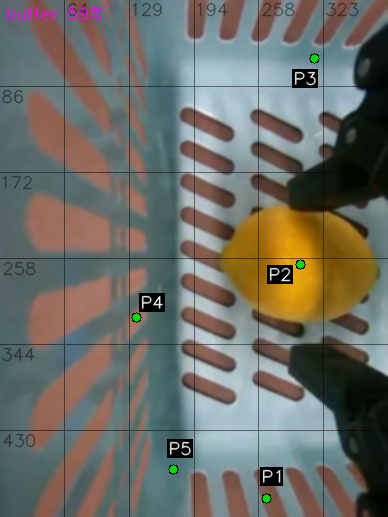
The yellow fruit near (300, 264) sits 5.9 inches from the camera.
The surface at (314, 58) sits 7.9 inches from the camera.
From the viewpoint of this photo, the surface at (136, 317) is 5.9 inches away.
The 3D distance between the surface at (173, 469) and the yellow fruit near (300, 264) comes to 5.6 inches.
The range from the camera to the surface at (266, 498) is 6.7 inches.
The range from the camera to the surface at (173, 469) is 7.2 inches.
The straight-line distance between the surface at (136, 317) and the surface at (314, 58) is 7.7 inches.
